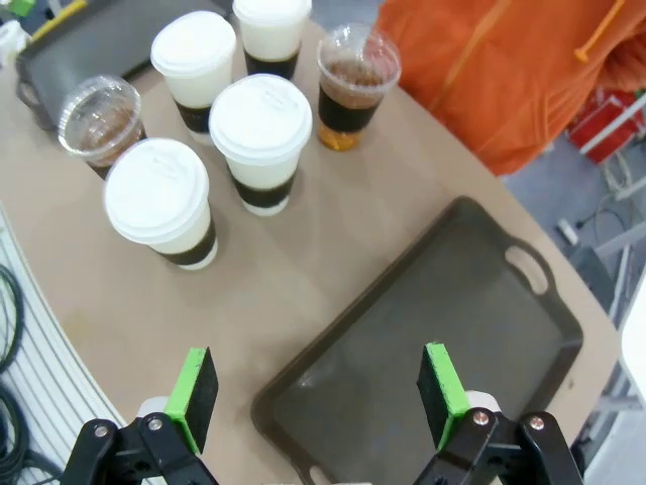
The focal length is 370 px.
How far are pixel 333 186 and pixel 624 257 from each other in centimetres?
207.7

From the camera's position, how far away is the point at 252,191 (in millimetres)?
367

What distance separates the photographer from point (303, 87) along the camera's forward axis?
1.661ft

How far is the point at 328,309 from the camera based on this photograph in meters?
0.422

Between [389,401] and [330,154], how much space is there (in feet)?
1.062

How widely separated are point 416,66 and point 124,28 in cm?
51.8

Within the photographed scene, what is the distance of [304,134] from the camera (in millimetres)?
296

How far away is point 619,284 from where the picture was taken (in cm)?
154.6

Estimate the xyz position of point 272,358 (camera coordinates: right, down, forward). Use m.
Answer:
(-0.059, 0.120, 0.399)

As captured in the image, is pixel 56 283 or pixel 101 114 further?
pixel 56 283

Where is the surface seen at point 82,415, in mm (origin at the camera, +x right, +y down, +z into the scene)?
(-395, 267, 461)

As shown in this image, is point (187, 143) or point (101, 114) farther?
point (187, 143)

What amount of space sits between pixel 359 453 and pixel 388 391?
8.0cm

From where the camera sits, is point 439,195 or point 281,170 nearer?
point 281,170

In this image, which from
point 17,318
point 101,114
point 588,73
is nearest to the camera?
point 101,114

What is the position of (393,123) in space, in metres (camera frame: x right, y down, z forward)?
(0.102, -0.188, 0.508)

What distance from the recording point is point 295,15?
0.343m

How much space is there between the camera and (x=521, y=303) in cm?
45.2

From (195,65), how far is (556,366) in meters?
0.583

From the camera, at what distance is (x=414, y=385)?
0.406 meters

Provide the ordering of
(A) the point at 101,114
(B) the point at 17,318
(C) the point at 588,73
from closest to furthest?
(A) the point at 101,114 < (C) the point at 588,73 < (B) the point at 17,318

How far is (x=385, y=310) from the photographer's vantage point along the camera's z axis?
1.399 ft

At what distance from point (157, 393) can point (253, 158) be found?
0.286m
